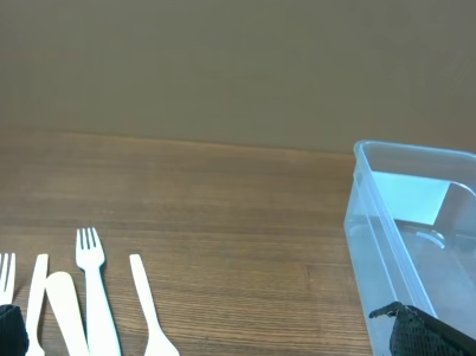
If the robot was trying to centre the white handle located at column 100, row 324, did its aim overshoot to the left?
No
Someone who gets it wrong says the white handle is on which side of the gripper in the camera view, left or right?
Right
